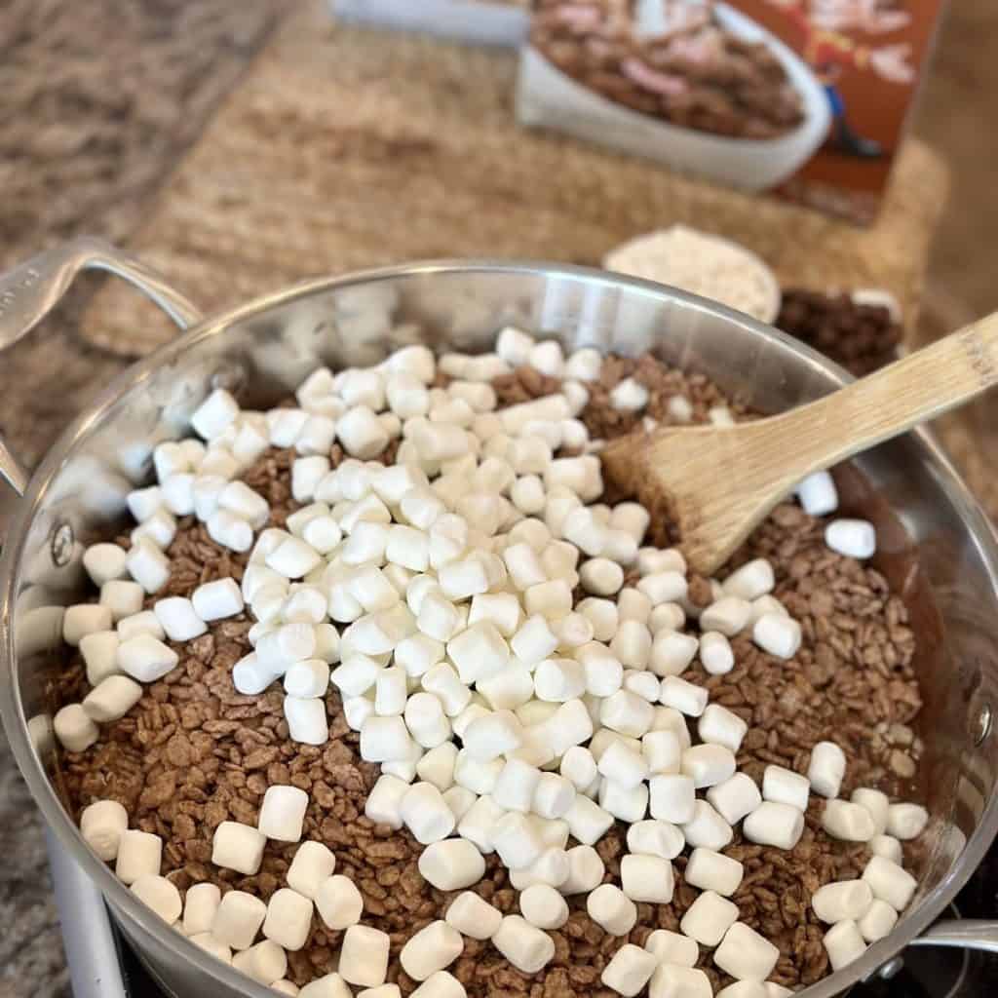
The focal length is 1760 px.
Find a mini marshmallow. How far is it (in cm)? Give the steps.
Position in the image: (746, 954)
Opposite edges: (720, 942), (775, 966)
Size in pixels = sqrt((775 - 720)^2 + (966 - 942)^2) = 60 px
Actual size ≈ 1.4 cm
Distance = focal length * actual size / size in pixels = 1760 * 1.4 / 60 = 41.1 cm
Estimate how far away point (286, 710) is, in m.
0.442
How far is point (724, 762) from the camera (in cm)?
44.1
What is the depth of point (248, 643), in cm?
46.1
